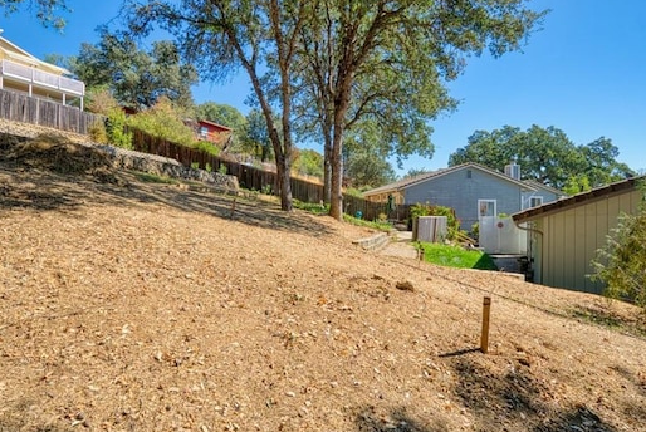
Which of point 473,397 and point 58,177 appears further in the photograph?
point 58,177

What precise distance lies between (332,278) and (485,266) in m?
9.06

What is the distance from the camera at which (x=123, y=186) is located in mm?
7203

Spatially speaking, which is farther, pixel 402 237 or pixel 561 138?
pixel 561 138

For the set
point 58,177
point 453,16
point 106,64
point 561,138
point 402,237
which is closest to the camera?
point 58,177

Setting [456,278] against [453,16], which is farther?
[453,16]

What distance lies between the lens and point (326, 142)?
1740 centimetres

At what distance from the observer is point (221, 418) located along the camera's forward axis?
6.98ft

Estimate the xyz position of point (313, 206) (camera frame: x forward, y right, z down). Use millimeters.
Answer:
(15276, -381, -399)

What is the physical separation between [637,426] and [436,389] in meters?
1.47

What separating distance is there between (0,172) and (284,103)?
6.63 meters

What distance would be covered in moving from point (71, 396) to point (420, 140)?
600 inches

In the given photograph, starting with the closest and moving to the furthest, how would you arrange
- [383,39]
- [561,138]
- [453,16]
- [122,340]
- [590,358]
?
[122,340], [590,358], [453,16], [383,39], [561,138]

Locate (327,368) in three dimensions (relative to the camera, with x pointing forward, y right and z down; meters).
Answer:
(2.73, 0.03, 1.13)

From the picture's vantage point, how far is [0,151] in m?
7.07

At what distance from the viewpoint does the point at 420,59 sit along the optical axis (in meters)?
10.7

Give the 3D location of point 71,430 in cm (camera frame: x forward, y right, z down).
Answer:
(186, -126, 107)

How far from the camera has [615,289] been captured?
5992mm

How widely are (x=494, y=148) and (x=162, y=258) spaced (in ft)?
204

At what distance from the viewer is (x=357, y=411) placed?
2.37 meters

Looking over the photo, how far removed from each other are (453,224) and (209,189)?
12180 millimetres

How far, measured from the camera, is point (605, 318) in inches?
227

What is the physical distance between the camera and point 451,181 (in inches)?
950
